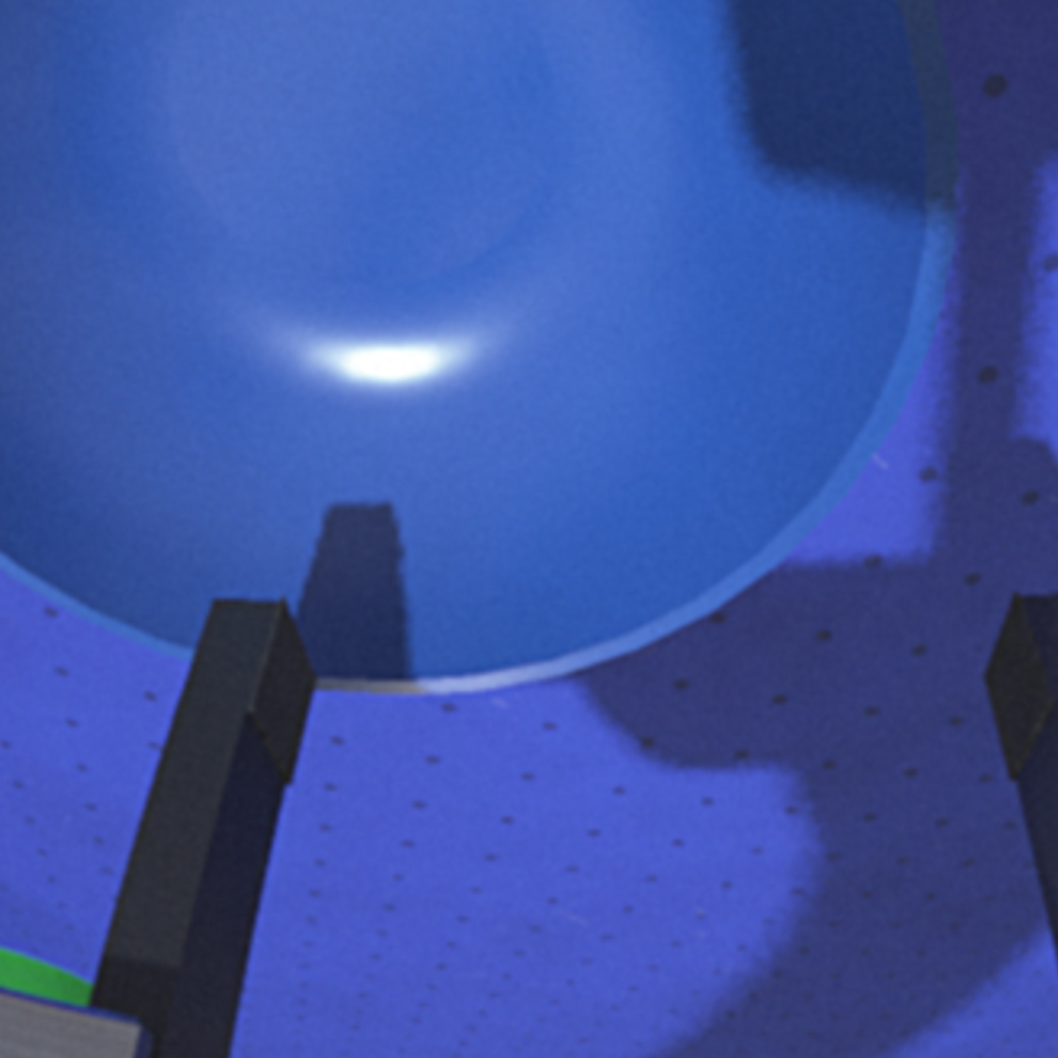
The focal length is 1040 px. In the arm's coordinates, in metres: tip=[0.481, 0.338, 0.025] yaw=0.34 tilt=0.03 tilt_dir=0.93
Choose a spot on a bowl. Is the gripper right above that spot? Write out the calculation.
Bowl: at (348, 127)
Going straight down, the gripper lands at: (647, 587)
Error right in the picture ≈ -0.038 m
Error up in the picture ≈ 0.048 m
Picture right, in the arm's axes = (cos(yaw), sin(yaw)) = (cos(0.34), sin(0.34)) = (0.943, 0.333)
Picture up, in the arm's axes = (-sin(yaw), cos(yaw)) = (-0.333, 0.943)
Move = error right × picture right + error up × picture up = -0.038 × (0.943, 0.333) + 0.048 × (-0.333, 0.943) = (-0.052, 0.033) m
Goal = tip + move = (0.481, 0.338) + (-0.052, 0.033) = (0.429, 0.371) m
Length of the move = √((-0.052)² + 0.033²) = 0.062 m
Lined up (within 0.02 m)? 0.062 ≥ 0.02, so no
